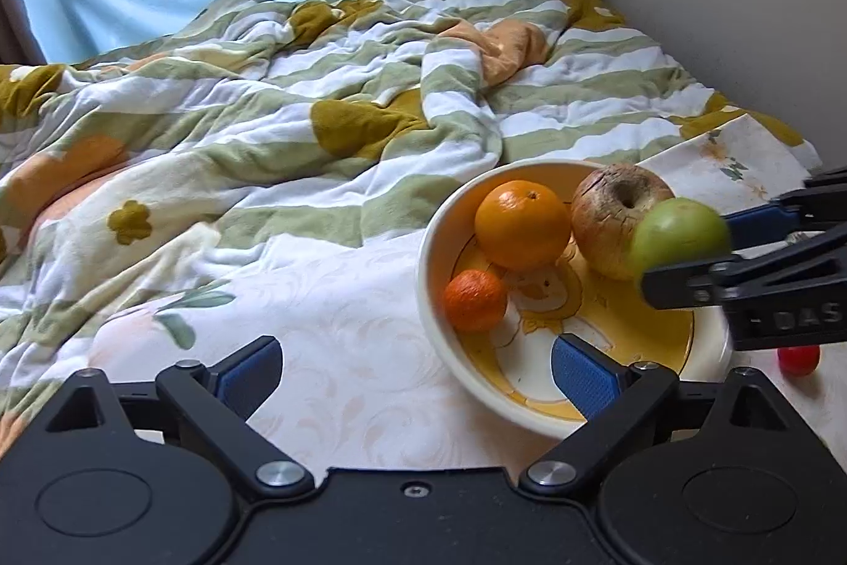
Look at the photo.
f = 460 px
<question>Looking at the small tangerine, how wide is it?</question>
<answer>36mm.</answer>
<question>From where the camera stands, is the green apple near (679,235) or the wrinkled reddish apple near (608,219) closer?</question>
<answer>The green apple.</answer>
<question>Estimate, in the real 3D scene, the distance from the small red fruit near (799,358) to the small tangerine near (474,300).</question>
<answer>228mm.</answer>
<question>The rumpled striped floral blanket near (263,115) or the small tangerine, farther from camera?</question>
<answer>The rumpled striped floral blanket.</answer>
